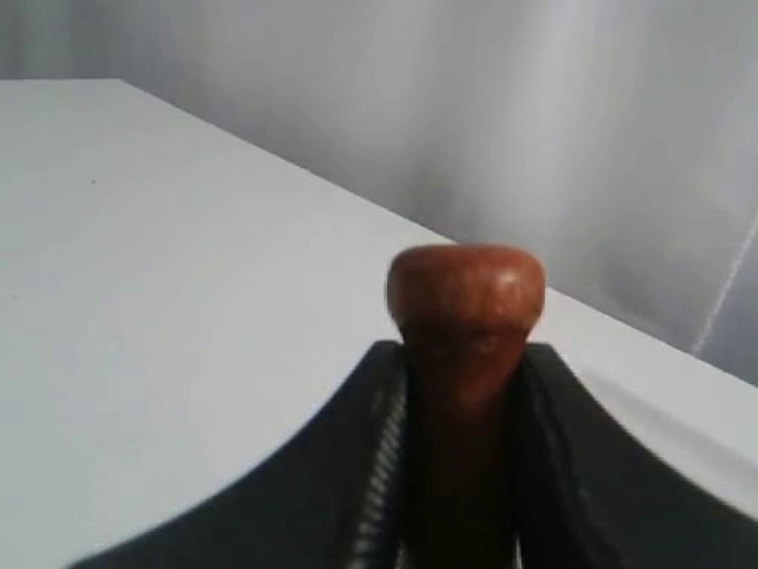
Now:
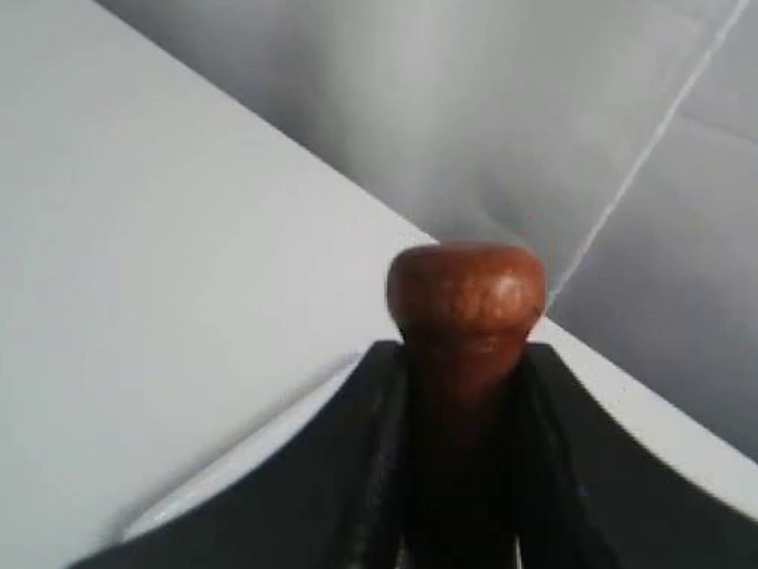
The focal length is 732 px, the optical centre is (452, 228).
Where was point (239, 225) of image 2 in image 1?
hidden
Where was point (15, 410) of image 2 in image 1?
[253, 373]
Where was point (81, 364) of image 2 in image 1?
[300, 350]
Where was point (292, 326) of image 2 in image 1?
hidden
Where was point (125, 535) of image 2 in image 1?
hidden
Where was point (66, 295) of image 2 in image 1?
[277, 309]
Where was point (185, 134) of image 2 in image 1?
[347, 225]
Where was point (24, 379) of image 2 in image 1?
[256, 355]
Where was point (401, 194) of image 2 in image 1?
hidden
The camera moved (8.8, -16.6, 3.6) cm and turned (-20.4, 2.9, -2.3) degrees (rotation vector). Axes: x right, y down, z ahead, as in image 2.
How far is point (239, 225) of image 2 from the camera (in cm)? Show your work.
Same point in image 1: hidden, so can't triangulate
Estimated depth ≈ 52.2 cm
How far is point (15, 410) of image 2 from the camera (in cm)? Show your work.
Same point in image 1: (253, 373)
Lens distortion: small
With the camera's turn undone = (253, 373) rotated by (20.4, -2.9, 2.3) degrees = (213, 101)
Shift in y = 101 − 410 = -309 px
Pixels from centre = 101 − 228 = -127 px
Depth = (focal length × move down − pixels from centre × move ahead) ÷ shift = (732 × (-16.6) − (-127) × 3.6) ÷ (-309) = (-12151.2 − (-457.2)) ÷ (-309) = -11694 ÷ (-309) = 37.8 cm
